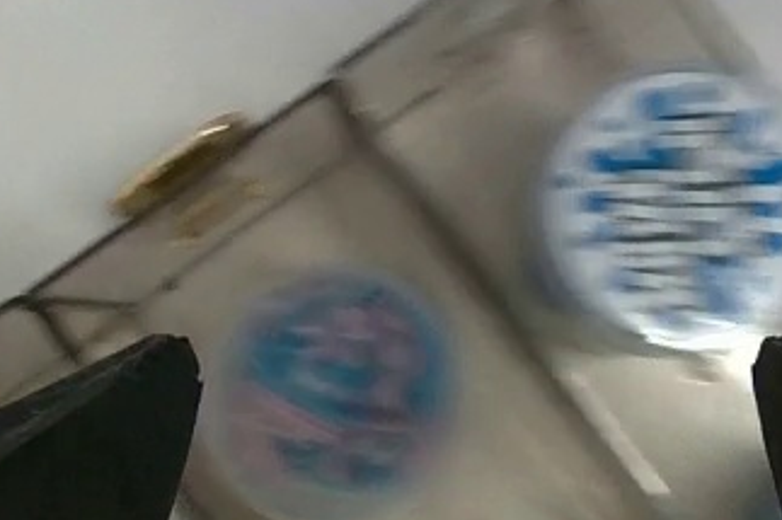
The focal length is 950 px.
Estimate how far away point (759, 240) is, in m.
0.201
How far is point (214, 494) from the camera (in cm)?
25.9
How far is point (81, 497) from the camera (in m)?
0.113
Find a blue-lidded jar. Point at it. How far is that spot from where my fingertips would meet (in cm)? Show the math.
Where the fingertips would meet: pixel (473, 354), depth ≈ 14.9 cm
Blue-lidded jar: pixel (328, 395), depth ≈ 22.0 cm
Forward = object depth − fingertip depth = 22.0 − 14.9 = 7.1 cm
Right of the fingertips ≈ -3.7 cm
Down from the fingertips ≈ 1.7 cm
Total distance = √(forward² + right² + down²) = √(7.1² + (-3.7)² + 1.7²) = 8.2 cm
